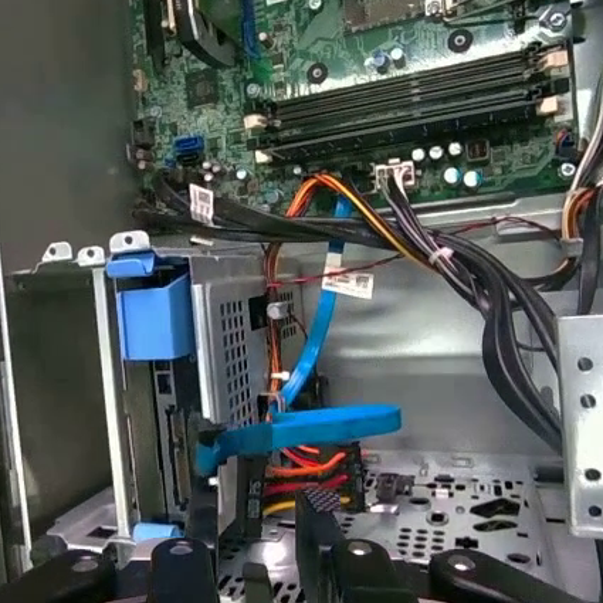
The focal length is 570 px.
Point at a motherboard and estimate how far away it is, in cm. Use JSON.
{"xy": [361, 64], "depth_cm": 30.9}
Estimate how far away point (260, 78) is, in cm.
33.2
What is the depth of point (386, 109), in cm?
30.0
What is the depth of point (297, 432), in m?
0.168
